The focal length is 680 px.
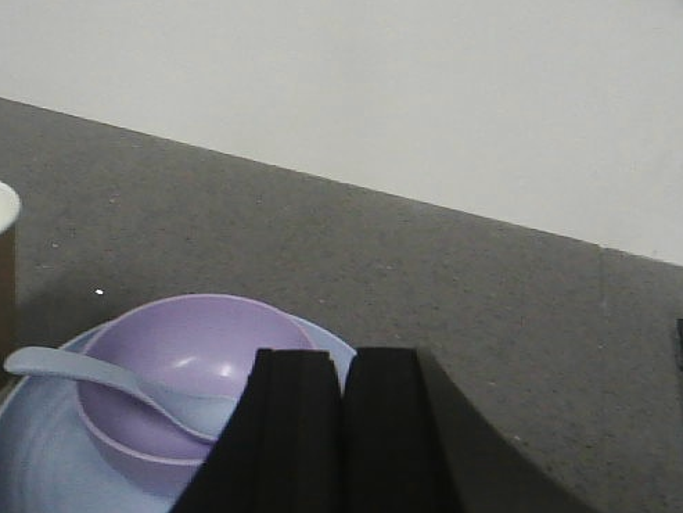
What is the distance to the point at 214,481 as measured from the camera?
8.2 centimetres

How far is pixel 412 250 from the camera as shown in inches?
24.59

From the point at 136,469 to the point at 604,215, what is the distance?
49.5 centimetres

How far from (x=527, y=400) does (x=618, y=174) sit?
268mm

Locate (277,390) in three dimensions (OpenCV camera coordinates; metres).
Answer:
(-0.009, 0.019, 0.102)

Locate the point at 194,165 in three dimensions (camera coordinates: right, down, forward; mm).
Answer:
(-154, -96, 720)

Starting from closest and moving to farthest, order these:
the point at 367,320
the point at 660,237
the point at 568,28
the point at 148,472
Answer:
the point at 148,472 → the point at 367,320 → the point at 568,28 → the point at 660,237

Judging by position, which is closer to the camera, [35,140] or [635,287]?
[635,287]

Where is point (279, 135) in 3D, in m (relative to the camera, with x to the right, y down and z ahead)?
(-0.066, -0.130, 0.727)

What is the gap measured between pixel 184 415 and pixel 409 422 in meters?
0.326

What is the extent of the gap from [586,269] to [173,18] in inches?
18.85

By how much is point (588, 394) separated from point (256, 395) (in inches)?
17.16

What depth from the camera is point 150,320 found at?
1.377 ft

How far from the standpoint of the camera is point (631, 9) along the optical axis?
565 millimetres

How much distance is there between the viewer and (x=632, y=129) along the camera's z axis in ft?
2.004

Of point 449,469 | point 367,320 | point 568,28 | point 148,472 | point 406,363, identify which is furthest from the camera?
point 568,28

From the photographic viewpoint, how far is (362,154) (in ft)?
2.318

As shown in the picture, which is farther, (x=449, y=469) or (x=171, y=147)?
(x=171, y=147)

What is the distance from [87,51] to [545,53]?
48.7 centimetres

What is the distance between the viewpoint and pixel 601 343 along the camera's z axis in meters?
0.539

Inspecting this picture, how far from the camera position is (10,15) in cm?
76.3

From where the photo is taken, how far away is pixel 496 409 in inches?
18.26
